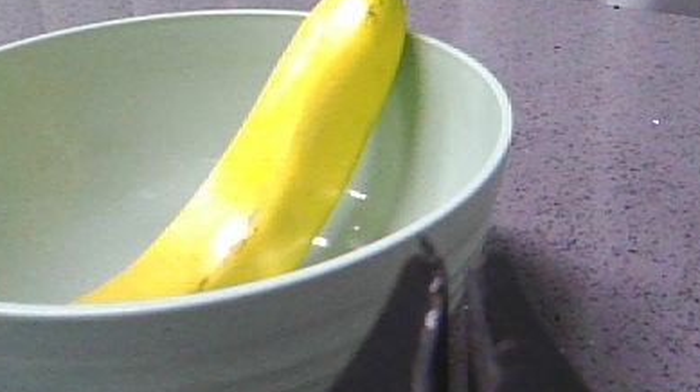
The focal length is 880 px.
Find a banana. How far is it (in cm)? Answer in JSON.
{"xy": [249, 225], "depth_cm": 28.1}
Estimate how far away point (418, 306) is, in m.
0.096
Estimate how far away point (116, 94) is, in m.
0.343
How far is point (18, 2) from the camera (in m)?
0.687
